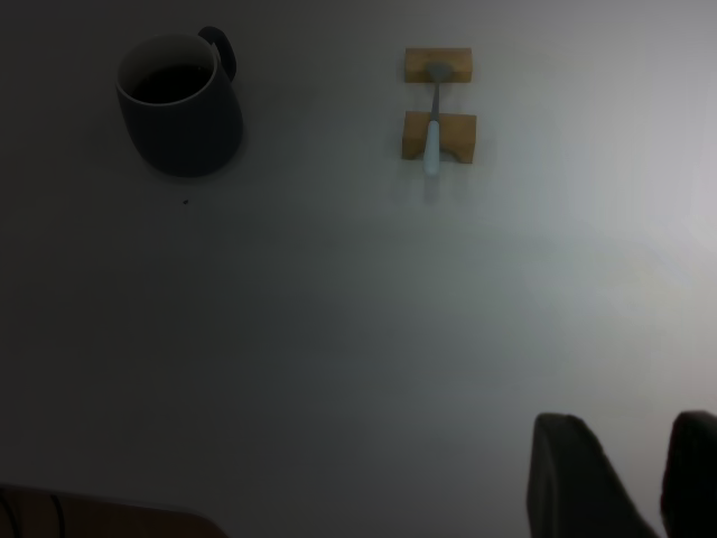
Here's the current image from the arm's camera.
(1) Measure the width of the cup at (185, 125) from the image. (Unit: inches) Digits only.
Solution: 3.6
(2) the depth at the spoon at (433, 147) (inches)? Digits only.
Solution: 22.4
